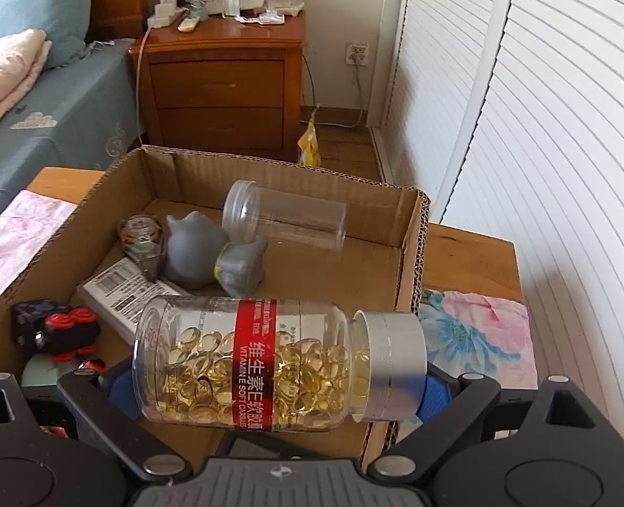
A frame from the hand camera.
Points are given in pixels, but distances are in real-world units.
Going straight from point (122,264) to point (494,273) covers 32 centimetres.
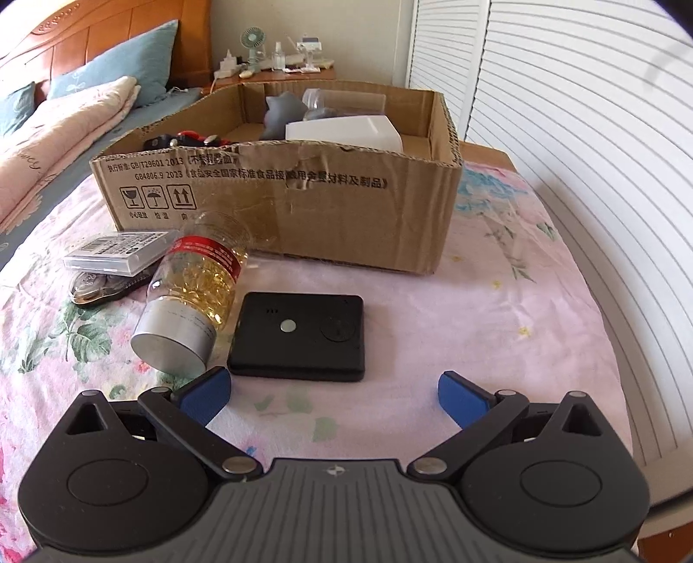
Going straight from point (77,413) to point (406,348) covers 15 centimetres.
